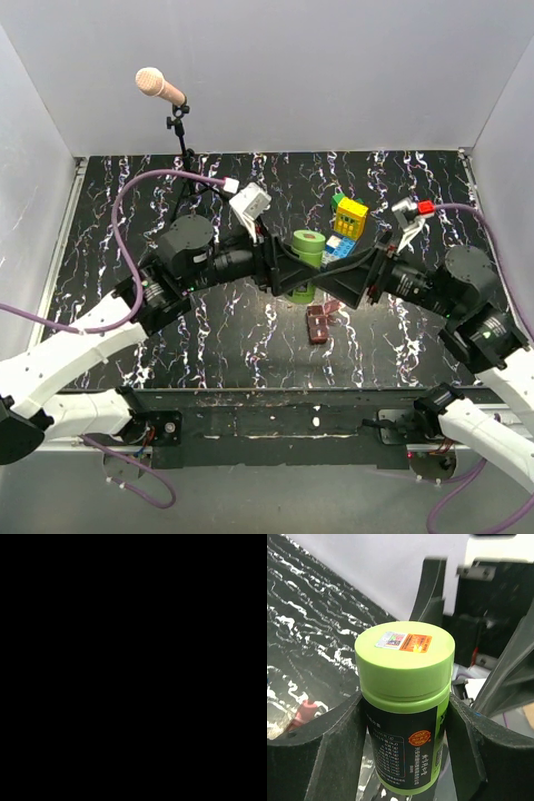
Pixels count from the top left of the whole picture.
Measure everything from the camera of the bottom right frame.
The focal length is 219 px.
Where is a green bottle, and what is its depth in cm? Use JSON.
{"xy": [405, 701], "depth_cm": 9.9}
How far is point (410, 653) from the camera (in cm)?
9.7
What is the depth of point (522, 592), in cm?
16.8
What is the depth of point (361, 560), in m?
0.662
